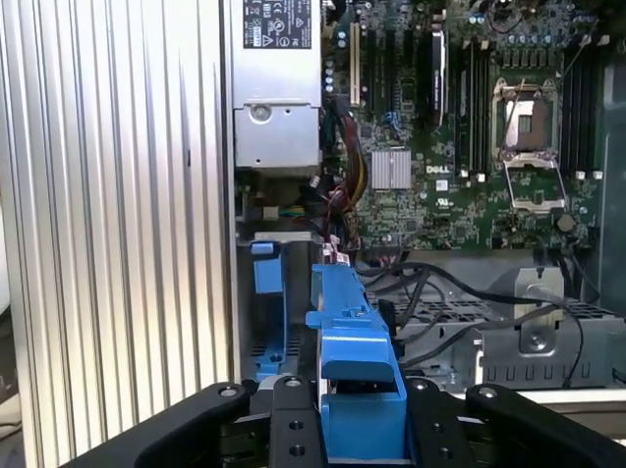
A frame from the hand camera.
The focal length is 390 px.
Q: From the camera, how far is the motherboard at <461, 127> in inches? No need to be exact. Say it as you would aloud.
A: Eighteen inches
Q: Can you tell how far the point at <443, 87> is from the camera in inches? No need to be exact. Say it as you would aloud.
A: Fifteen inches
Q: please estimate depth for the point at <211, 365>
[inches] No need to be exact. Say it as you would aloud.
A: Nineteen inches
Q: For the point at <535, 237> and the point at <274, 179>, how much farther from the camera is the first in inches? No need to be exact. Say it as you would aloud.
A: Three inches
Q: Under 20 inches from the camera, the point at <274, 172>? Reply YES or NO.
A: YES
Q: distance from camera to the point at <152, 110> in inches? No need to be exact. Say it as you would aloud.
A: Nineteen inches
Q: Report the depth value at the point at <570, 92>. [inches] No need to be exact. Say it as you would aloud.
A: Eighteen inches
